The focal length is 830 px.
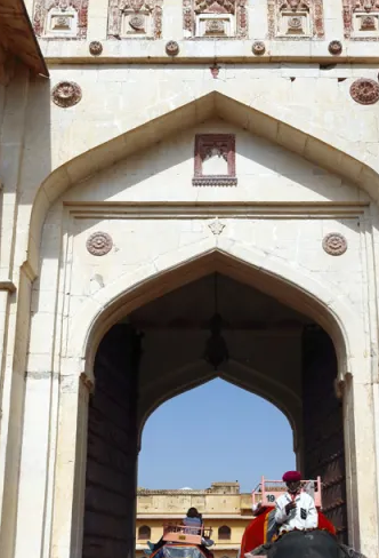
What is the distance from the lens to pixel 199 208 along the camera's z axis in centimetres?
919

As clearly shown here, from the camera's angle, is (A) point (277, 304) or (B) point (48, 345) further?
(A) point (277, 304)

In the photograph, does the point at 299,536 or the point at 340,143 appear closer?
the point at 299,536

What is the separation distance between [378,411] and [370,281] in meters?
1.37

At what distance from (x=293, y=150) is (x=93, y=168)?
225 centimetres

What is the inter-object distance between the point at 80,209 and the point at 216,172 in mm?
1568

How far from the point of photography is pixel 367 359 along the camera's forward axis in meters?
8.53

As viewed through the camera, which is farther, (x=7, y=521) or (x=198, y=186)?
(x=198, y=186)

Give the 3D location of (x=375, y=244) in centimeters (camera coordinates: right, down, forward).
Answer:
(200, -38, 889)

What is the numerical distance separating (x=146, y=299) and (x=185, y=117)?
2.08m

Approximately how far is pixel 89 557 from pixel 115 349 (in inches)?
101

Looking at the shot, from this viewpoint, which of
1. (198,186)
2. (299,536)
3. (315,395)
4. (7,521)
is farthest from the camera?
(315,395)

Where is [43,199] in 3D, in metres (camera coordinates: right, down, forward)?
(-1.54, -0.85, 8.87)

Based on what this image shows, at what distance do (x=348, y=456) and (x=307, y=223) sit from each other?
2517 millimetres

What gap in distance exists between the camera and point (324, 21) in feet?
30.4

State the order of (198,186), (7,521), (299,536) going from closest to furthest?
(299,536) → (7,521) → (198,186)

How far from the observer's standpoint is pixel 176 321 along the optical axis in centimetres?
1329

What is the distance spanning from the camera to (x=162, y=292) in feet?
31.4

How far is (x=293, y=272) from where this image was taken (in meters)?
8.86

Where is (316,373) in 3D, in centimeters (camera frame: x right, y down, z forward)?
(169, 125, 1105)

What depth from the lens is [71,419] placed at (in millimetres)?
8452

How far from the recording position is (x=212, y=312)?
13.3 m

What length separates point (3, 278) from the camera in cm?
829
